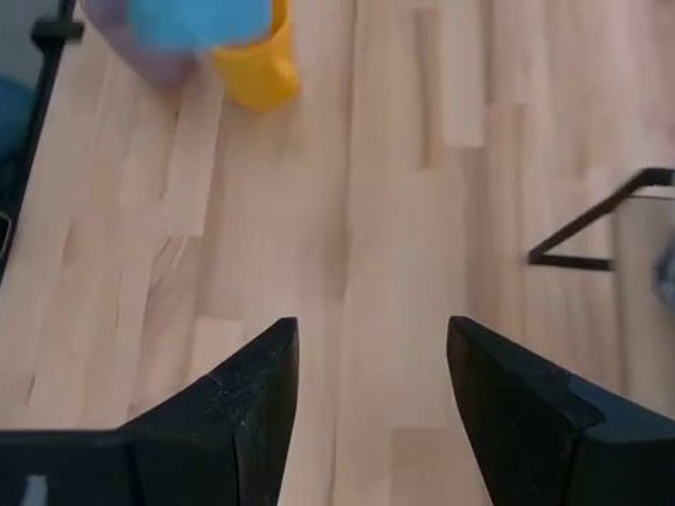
Which is further off, pixel (116, 37) or pixel (587, 418)?
Pixel (116, 37).
How far from pixel (360, 124) is pixel (581, 179) in m?
0.224 m.
Find the distance between pixel (72, 340) and the camera. Use m.
0.417 m.
How far back from the lens is pixel (262, 62) in m?
0.404 m.
What's the distance from my viewpoint to pixel (491, 170) in m?
0.449 m.
